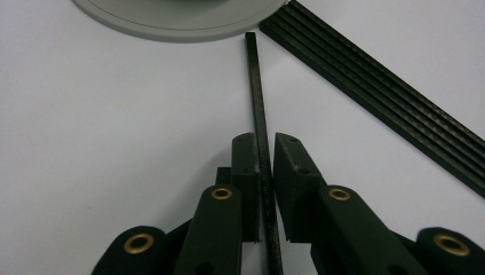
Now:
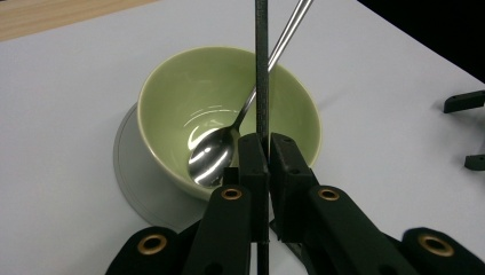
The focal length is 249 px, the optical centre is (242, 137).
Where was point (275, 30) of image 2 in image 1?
out of view
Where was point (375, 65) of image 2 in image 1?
out of view
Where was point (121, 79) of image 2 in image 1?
out of view
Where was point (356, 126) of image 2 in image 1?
out of view
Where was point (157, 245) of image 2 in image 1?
on the gripper
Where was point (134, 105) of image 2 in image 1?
out of view
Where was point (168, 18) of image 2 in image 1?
out of view
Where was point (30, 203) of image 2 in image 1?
out of view
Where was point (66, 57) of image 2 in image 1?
out of view
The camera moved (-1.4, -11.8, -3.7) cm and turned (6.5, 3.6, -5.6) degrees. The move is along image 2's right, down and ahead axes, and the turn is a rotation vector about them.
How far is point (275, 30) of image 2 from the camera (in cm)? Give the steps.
Match in image 1: out of view, so can't triangulate
Depth: about 33.7 cm
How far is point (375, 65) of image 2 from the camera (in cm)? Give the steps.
Match in image 1: out of view, so can't triangulate
Depth: about 34.5 cm
